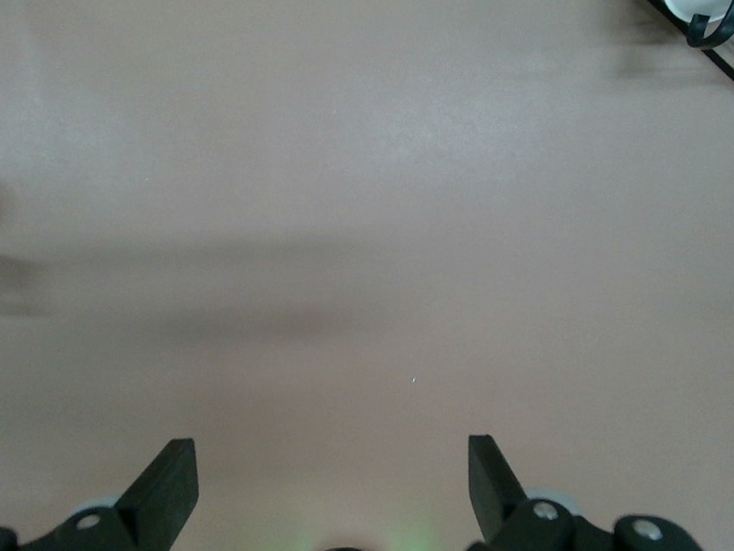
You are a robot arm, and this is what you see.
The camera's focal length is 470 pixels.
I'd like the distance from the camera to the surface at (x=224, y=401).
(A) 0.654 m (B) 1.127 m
A
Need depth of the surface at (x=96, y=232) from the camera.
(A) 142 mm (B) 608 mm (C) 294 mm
B
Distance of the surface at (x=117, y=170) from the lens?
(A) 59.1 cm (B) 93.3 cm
A
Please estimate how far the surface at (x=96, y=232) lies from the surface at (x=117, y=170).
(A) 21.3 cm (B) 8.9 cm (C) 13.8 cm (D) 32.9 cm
B
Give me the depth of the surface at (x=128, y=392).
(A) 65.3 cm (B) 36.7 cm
A
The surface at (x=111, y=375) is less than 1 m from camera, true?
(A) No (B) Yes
B
